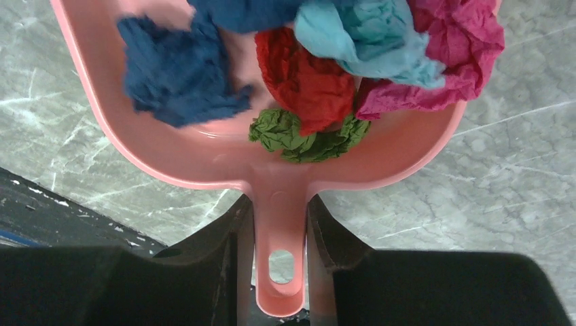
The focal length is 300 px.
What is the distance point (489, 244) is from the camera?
0.717 feet

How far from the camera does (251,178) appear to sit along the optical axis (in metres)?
0.131

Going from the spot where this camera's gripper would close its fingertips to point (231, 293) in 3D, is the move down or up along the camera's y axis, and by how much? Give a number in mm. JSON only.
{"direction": "down", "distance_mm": 19}

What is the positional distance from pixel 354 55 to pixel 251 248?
0.083 meters

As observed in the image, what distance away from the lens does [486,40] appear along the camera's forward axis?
0.084 m

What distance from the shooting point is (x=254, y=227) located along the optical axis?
13.0 centimetres

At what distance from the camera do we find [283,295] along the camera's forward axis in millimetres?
151

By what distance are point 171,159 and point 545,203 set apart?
0.740ft

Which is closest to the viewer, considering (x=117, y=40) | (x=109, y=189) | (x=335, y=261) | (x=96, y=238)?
(x=335, y=261)

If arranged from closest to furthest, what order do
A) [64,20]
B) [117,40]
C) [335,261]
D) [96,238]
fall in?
[335,261] → [64,20] → [117,40] → [96,238]

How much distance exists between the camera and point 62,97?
0.448 ft

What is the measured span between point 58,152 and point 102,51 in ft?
0.275

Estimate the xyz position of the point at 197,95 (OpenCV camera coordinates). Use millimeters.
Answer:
(-39, -27, 120)

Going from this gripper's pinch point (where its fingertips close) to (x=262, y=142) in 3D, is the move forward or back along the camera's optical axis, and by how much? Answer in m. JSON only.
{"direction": "back", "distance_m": 0.019}

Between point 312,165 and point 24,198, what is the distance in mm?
183

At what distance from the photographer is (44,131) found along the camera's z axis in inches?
5.89

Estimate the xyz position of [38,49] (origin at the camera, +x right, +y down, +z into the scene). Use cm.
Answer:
(-10.6, -4.7, 12.2)

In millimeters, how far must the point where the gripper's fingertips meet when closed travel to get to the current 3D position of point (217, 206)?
59

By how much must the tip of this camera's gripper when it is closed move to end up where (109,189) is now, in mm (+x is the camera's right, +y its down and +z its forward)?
(-106, -1, 29)

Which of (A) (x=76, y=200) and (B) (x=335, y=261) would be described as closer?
(B) (x=335, y=261)

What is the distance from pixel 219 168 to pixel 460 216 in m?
0.163

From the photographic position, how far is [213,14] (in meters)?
0.098

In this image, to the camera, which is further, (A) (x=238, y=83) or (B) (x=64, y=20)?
(A) (x=238, y=83)

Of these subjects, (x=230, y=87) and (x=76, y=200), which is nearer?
(x=230, y=87)

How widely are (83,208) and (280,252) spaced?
13.0 cm

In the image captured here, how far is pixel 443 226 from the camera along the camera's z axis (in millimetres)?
204

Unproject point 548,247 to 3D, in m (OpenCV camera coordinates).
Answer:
(0.195, 0.066, 0.223)
